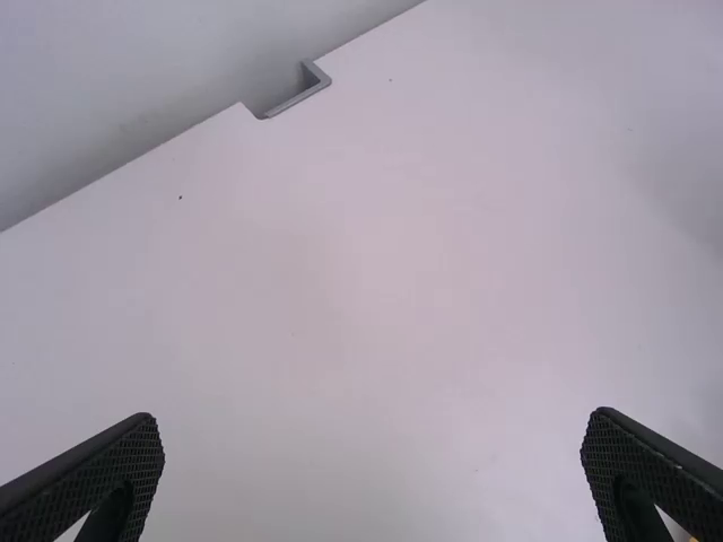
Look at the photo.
Query: From the camera, how far is the point at (112, 365)? Reply in plain English.
Result: From the lens, the point at (112, 365) is about 245 mm away.
Query: Estimate depth: the point at (46, 133). Reply in plain English.
Result: From where the picture was taken, the point at (46, 133) is about 288 mm away.
Query: Please verify whether the lens is less than 200 mm from the point at (538, 136).
Result: no
